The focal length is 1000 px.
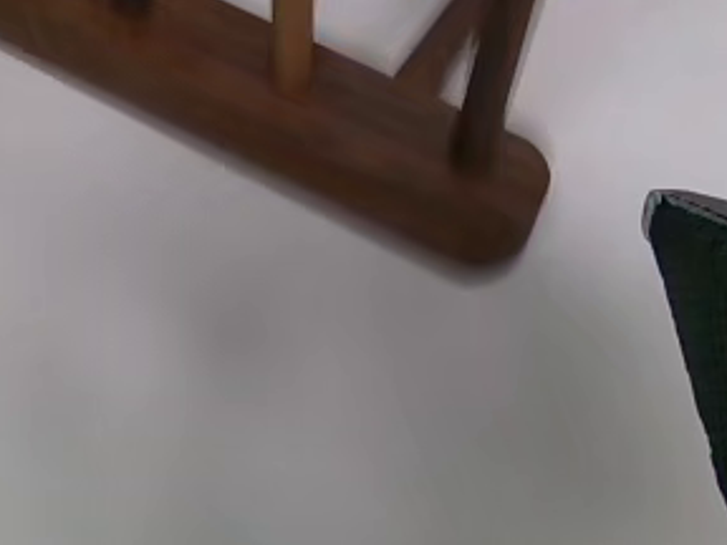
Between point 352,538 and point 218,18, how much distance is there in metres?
0.105

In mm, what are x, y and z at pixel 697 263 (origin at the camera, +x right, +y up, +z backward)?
(31, 1, -100)

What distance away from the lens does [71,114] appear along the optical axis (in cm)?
20.4

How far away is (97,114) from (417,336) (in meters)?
0.083

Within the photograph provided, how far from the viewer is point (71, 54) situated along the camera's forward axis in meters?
0.202

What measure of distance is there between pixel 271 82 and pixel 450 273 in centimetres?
5.0

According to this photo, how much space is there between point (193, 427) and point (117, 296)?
0.098 feet

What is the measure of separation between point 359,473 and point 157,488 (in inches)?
1.28

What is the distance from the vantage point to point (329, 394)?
173 mm

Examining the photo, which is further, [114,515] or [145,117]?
[145,117]

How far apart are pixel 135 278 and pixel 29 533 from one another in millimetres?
50

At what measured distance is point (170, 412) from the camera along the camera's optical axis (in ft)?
0.553

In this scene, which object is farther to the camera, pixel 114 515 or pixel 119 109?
pixel 119 109

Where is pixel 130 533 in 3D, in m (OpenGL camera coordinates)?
(-0.037, -0.041, -0.157)

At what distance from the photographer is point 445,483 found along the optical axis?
16.5 cm

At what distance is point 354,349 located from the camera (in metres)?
0.179

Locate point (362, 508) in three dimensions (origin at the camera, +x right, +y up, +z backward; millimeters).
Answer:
(-1, -37, -162)

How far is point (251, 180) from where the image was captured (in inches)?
7.79

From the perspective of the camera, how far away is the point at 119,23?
0.643ft

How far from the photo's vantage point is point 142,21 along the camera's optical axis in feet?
0.647
